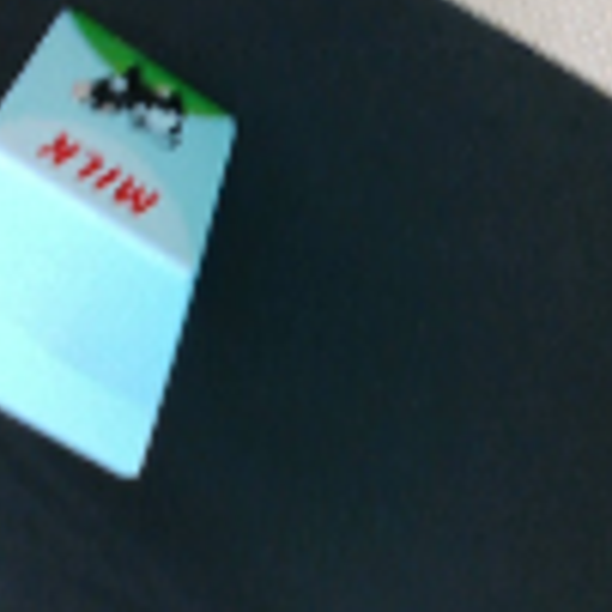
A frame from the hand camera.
I'd like the distance from the camera to the spot at (439, 372).
[1] 13.9in
[2] 9.5in
2
What's the distance between the spot at (402, 348) and the spot at (493, 184)?
[1] 1.9in
[2] 3.0in
1
Need depth of the spot at (390, 221) from the camera.
[1] 3.9in
[2] 8.5in
2
Let me check the distance from the spot at (524, 160) to the spot at (608, 263).
[1] 1.0in
[2] 1.6in
2
If I'm looking through this camera, how far away is the spot at (524, 160)?
[1] 18.4in
[2] 88.0in
[3] 40.2in
[4] 8.4in
4
